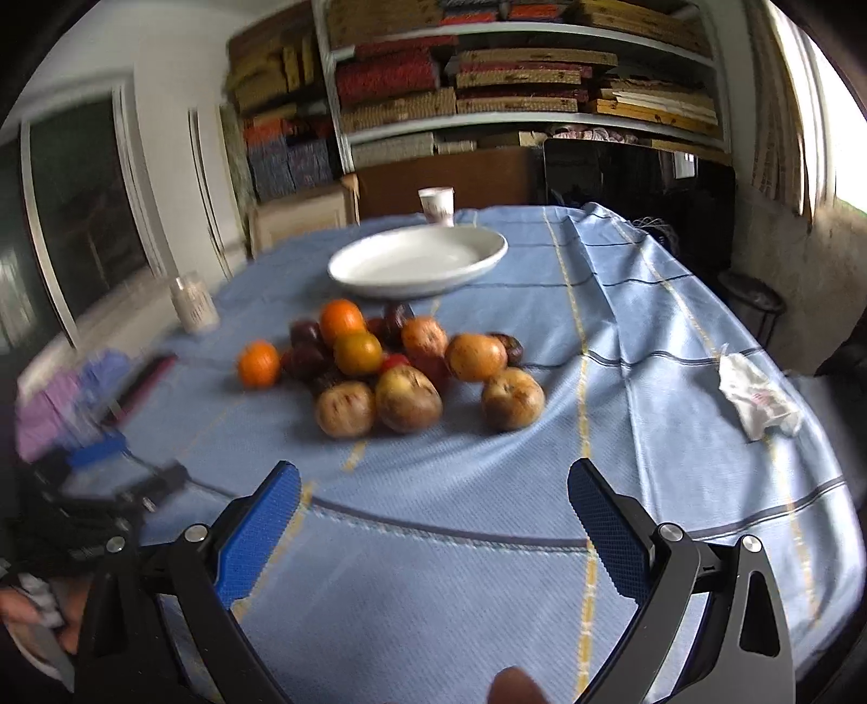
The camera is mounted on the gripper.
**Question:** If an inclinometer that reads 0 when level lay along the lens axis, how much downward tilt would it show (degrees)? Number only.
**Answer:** 34

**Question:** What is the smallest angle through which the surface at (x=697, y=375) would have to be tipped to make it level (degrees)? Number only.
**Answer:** 0

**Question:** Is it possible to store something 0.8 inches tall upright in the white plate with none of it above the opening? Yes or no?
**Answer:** Yes.

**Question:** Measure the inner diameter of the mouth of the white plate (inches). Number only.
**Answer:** 9.7

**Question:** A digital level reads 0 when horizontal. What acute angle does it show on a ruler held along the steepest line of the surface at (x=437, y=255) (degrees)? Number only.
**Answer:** 3

